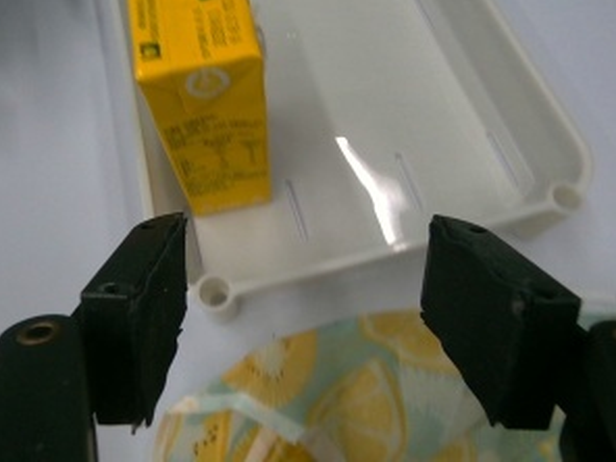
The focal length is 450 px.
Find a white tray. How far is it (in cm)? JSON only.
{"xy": [423, 130], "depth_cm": 25.0}
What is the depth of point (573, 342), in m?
0.07
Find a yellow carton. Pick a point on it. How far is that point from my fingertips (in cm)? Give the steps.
Where the fingertips would meet: at (296, 246), depth ≈ 11.2 cm
Yellow carton: at (192, 30), depth ≈ 14.6 cm
Ahead = object depth - fingertip depth = 14.6 - 11.2 = 3.4 cm
Right of the fingertips ≈ -3.1 cm
Down from the fingertips ≈ -6.8 cm
Total distance = √(ahead² + right² + down²) = √(3.4² + (-3.1)² + (-6.8)²) = 8.2 cm
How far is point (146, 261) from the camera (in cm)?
7.9
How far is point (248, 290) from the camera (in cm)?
18.4
